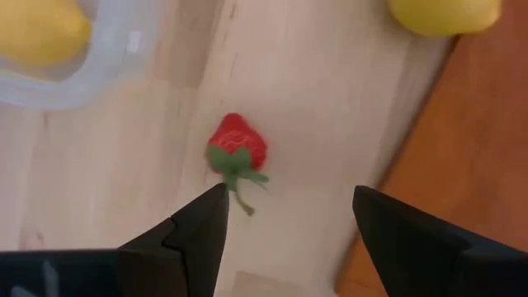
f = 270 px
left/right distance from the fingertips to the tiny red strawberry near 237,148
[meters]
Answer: left 0.023 m
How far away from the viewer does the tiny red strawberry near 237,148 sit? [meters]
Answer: 0.133 m
